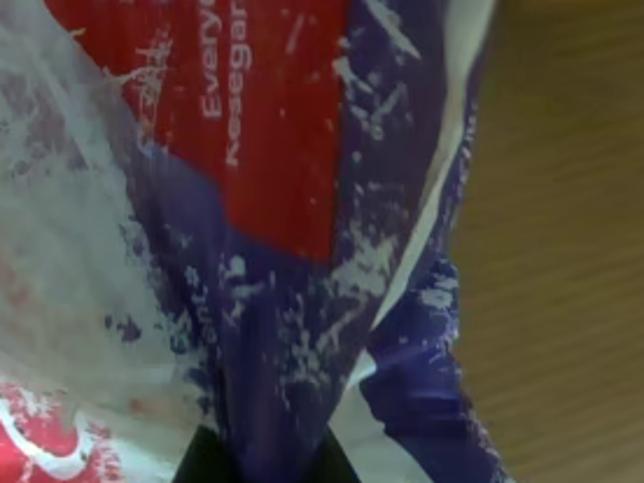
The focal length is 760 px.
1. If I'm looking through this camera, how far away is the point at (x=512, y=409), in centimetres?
23.4
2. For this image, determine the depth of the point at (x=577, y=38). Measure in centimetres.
21.2
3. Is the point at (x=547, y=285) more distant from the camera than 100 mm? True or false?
True
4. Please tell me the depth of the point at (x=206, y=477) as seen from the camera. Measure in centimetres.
7.4
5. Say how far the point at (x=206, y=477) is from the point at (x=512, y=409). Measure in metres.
0.175
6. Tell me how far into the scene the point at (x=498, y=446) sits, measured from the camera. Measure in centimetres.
23.5
